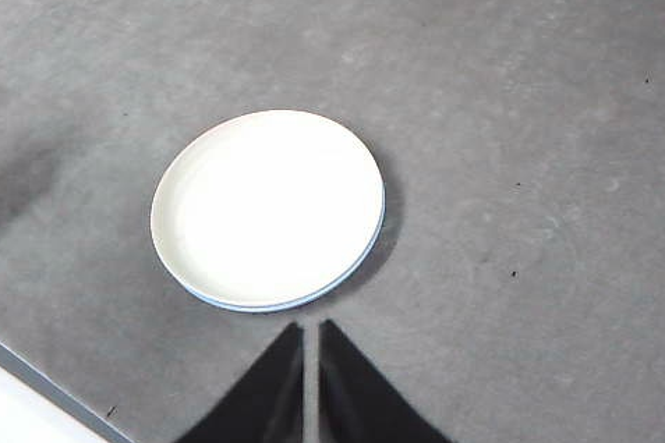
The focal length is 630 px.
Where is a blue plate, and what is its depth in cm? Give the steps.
Pixel: (367, 241)
Endpoints: (149, 212), (385, 212)
Apparent span = 385 - 149 = 236 px
Physical span ~ 20.9 cm
Distance = focal length * physical span / apparent span = 630 * 20.9 / 236 = 55.8 cm
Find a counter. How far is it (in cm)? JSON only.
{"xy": [547, 137], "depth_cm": 55.6}
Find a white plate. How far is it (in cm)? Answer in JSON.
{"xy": [266, 205], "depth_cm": 56.0}
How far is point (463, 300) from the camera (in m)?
0.483
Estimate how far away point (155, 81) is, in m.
0.697
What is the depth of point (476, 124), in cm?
57.9
